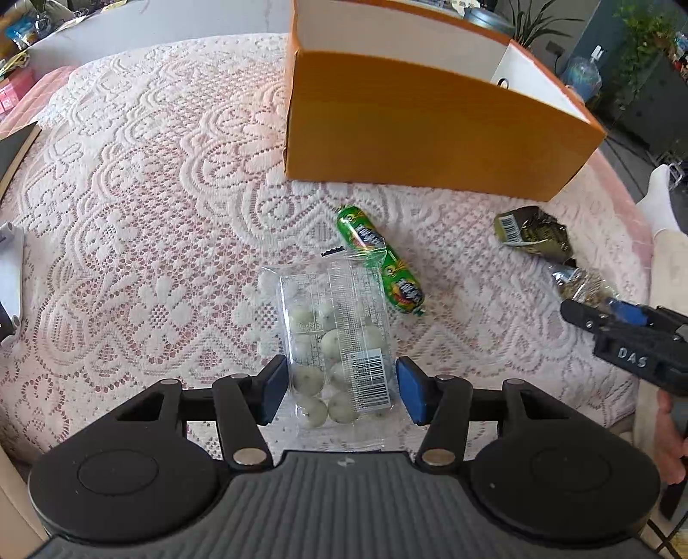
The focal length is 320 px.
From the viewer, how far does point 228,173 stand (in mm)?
247

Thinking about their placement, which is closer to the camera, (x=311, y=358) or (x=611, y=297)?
(x=311, y=358)

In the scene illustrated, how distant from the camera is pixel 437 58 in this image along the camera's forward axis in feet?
1.096

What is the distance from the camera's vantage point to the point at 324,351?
0.480 ft

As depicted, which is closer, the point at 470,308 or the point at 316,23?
the point at 470,308

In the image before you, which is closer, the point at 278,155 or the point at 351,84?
the point at 351,84

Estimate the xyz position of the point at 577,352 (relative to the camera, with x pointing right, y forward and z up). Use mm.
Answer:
(209, 231, -58)

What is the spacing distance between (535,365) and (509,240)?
11.5 centimetres

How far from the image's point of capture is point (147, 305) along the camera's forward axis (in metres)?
0.187

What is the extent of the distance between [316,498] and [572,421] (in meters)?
0.065

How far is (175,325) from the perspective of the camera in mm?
186

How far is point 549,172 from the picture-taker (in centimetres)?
26.3

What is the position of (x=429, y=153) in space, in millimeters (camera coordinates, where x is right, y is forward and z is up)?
(68, 237, 108)

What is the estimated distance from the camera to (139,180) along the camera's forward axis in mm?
229

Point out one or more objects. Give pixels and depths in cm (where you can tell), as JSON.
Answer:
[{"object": "white lace cloth", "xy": [151, 207]}, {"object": "green sausage stick", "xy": [398, 279], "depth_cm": 20.5}]

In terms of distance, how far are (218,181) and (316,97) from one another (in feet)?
0.364

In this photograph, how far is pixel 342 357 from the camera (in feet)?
0.478

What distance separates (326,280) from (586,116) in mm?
323
